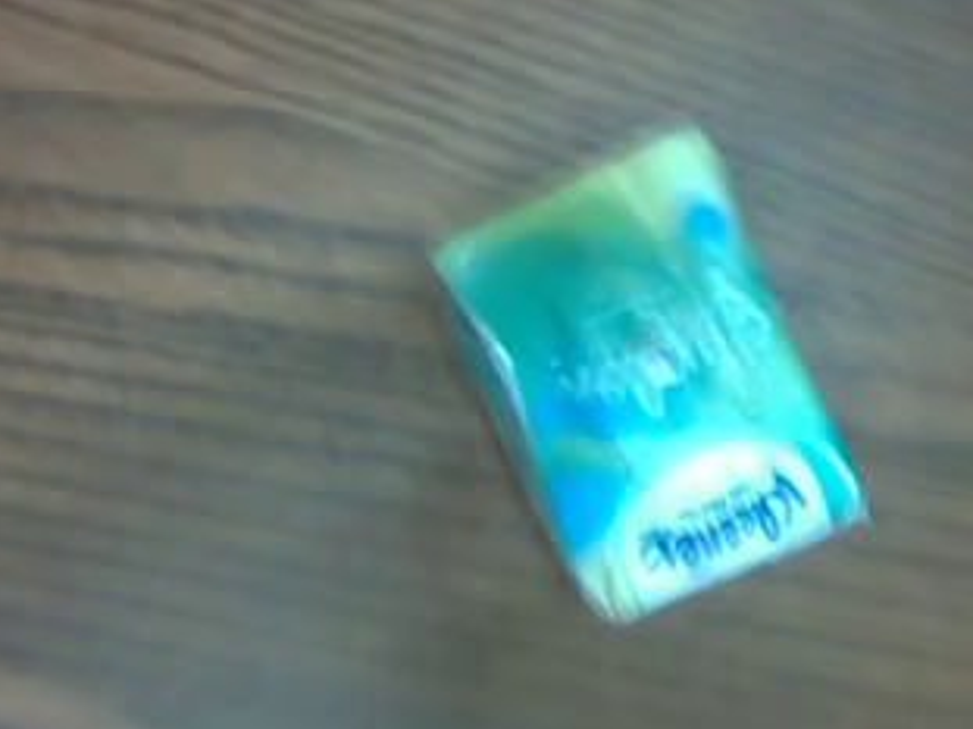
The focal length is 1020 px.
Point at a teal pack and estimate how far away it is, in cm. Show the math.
Pixel: (677, 452)
Opposite edges: (561, 190), (729, 574)
Size in the image = sqrt((729 - 561)^2 + (574 - 190)^2) = 419 px
True size: about 7.0 cm
Depth = focal length * true size / size in the image = 1020 * 7.0 / 419 = 17.0 cm
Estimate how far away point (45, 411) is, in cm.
19.4
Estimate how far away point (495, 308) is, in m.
0.168
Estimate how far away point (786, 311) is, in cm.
19.9
